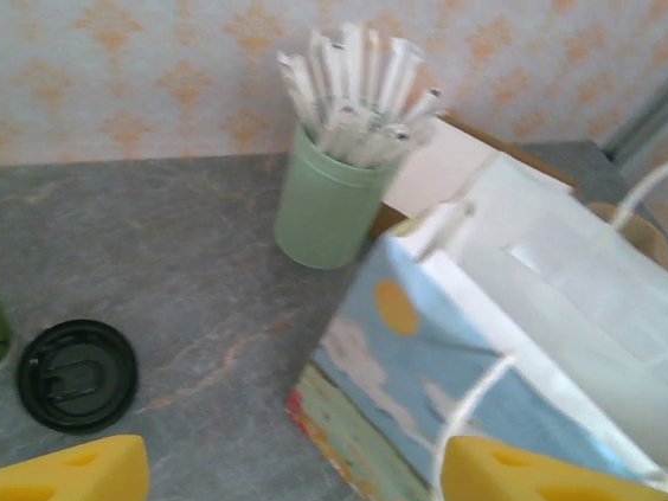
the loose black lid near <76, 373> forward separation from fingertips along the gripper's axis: 9.4 inches
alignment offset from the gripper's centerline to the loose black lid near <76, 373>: Left: 7.0 inches, down: 6.3 inches
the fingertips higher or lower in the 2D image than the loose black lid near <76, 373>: Lower
